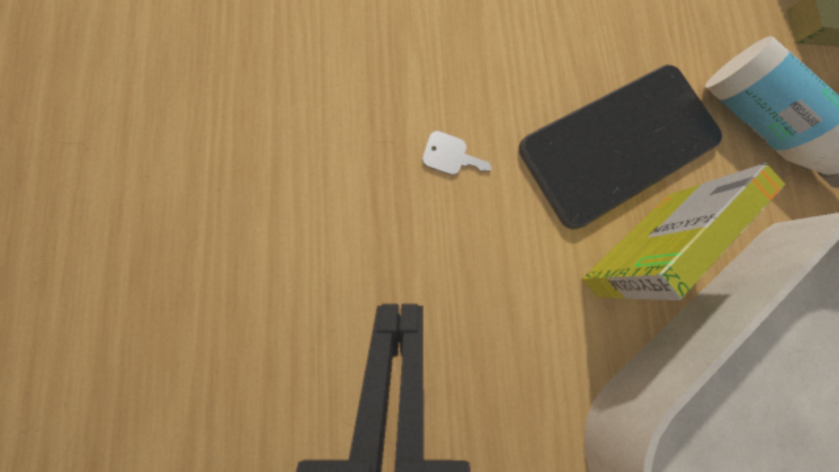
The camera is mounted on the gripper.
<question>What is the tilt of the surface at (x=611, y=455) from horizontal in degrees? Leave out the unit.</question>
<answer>90</answer>
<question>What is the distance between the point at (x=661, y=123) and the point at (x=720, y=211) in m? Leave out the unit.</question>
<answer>0.10</answer>
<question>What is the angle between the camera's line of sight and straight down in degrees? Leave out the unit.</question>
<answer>12</answer>
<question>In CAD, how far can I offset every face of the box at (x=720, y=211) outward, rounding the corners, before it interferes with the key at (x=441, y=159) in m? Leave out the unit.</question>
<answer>0.10</answer>
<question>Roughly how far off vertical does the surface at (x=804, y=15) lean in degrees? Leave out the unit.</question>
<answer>0</answer>
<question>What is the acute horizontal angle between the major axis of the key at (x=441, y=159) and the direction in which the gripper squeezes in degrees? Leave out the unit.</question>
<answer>18</answer>
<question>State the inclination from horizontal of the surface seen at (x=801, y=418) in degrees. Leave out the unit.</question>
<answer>0</answer>
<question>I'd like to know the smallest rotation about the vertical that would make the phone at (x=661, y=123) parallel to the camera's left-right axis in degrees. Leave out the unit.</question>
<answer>30</answer>
